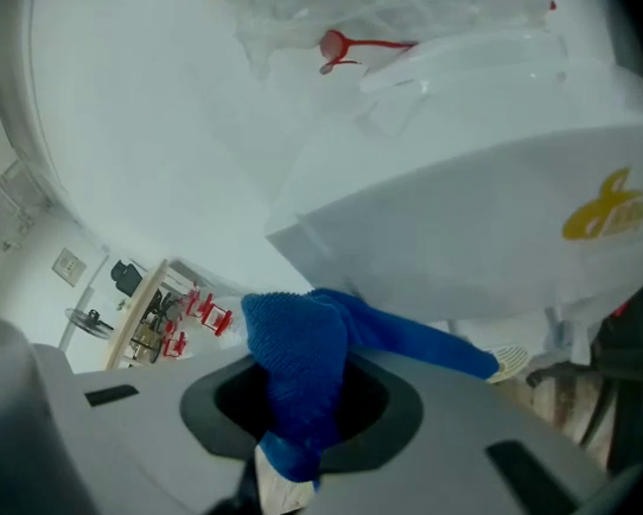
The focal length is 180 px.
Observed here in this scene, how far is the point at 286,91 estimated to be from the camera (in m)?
0.211

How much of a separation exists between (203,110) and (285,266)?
0.522 m

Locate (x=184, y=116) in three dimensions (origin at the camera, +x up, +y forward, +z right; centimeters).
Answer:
(29.4, 25.0, -27.9)

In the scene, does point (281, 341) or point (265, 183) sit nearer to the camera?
point (281, 341)

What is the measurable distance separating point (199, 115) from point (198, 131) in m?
0.037

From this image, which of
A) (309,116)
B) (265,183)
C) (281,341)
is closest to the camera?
(281,341)

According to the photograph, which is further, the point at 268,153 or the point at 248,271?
the point at 248,271

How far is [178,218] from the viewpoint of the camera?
1.874ft

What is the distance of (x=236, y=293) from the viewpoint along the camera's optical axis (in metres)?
1.145

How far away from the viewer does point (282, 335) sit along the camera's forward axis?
0.233 ft

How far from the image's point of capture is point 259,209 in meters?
0.438

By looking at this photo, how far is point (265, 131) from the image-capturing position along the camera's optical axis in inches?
10.58

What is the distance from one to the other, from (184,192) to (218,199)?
0.468 feet

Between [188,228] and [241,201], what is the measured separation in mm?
382

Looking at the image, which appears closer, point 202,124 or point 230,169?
point 202,124

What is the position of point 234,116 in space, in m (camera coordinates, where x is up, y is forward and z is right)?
(0.255, 0.250, -0.153)

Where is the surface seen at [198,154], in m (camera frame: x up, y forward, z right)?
(0.241, 0.327, -0.283)

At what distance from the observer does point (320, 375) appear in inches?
2.70

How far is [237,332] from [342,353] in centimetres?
68.7

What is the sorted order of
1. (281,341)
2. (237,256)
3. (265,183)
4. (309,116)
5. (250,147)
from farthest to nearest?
(237,256) → (265,183) → (250,147) → (309,116) → (281,341)

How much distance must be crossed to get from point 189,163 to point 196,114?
14.4 cm

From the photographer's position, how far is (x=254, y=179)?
0.363 m

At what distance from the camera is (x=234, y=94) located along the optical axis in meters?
0.216
